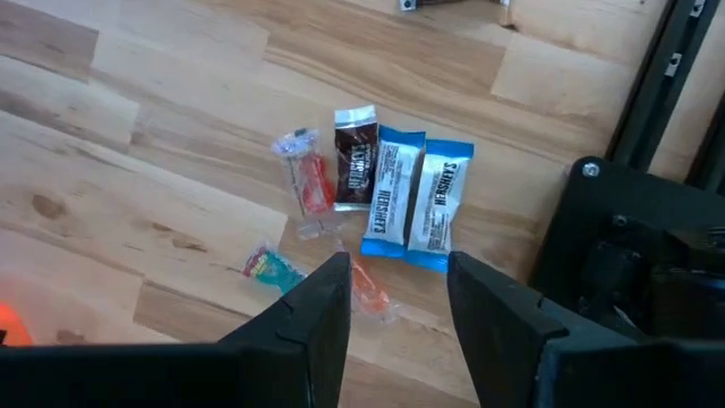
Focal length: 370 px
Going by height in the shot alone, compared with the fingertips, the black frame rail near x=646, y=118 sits higher.
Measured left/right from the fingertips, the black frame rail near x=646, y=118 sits 6.6 inches right.
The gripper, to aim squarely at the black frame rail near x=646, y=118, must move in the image up.
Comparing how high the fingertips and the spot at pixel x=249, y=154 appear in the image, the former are lower.
